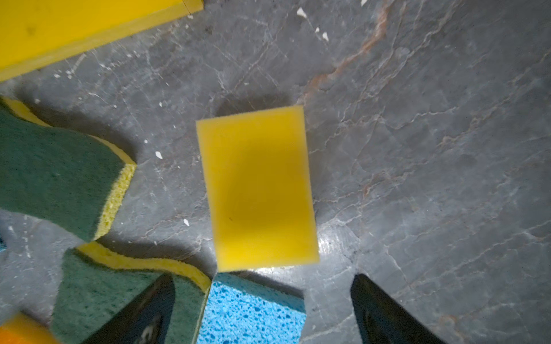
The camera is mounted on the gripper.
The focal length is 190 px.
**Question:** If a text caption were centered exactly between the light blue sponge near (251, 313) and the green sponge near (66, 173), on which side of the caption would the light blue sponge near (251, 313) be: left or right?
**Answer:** right

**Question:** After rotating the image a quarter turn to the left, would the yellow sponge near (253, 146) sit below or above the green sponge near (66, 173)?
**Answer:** above

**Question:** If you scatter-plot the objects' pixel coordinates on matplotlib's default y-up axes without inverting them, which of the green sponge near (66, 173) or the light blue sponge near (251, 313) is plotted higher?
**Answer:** the light blue sponge

